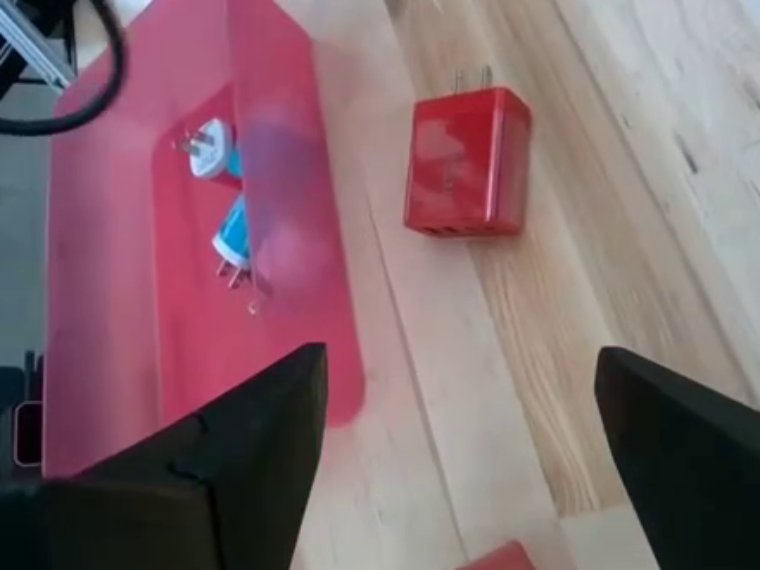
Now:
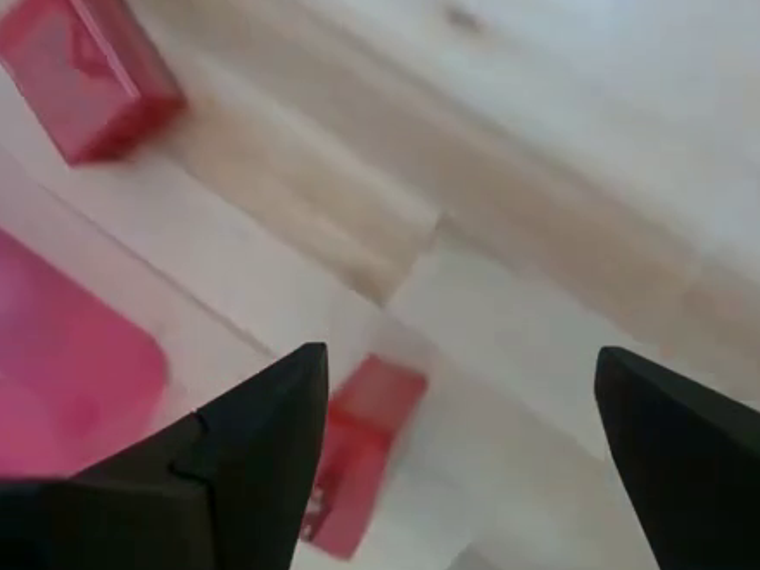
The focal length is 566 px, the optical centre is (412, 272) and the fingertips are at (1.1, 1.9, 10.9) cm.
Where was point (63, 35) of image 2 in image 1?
[468, 137]
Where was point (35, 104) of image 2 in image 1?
[413, 168]
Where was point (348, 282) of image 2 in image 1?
[545, 471]
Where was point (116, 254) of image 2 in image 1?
[385, 297]
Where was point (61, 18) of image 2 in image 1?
[476, 125]
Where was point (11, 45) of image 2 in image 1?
[426, 119]
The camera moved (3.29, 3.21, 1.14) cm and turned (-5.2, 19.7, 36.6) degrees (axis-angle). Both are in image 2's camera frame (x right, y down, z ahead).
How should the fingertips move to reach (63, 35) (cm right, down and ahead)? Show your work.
Same point in image 1: (468, 137)
Lens distortion: small
Corrected for the turn = (468, 137) rotated by (5.2, -19.7, -36.6) degrees = (165, 132)
Disparity in x = 165 - 63 = 102 px
Pixels from centre = 165 - 412 = -247 px
Depth = (focal length * move right - pixels from centre * move ahead) / disparity = (566 * 3.29 - (-247) * 1.14) / 102 = (1862.14 - (-281.58)) / 102 = 2143.72 / 102 = 21.0 cm
Right of the camera ~ -13.1 cm
Down from the camera ~ -8.9 cm
From the fingertips = (right, down, depth) - fingertips = (-13.1, -8.9, 21.0) - (1.1, 1.9, 10.9) = (-14.2, -10.8, 10.1) cm
Between the fingers? no
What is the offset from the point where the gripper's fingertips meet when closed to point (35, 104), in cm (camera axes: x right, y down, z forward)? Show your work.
Same point in image 1: (413, 168)
Lens distortion: small
Corrected for the turn = (413, 168) rotated by (5.2, -19.7, -36.6) degrees = (134, 193)
Disparity in x = 134 - 35 = 99 px
Pixels from centre = 134 - 412 = -278 px
Depth = (focal length * move right - pixels from centre * move ahead) / disparity = (566 * 3.29 - (-278) * 1.14) / 99 = (1862.14 - (-316.92)) / 99 = 2179.06 / 99 = 22.0 cm
Right of the camera ~ -14.8 cm
Down from the camera ~ -6.6 cm
From the fingertips = (right, down, depth) - fingertips = (-14.8, -6.6, 22.0) - (1.1, 1.9, 10.9) = (-15.9, -8.5, 11.1) cm
Between the fingers? no
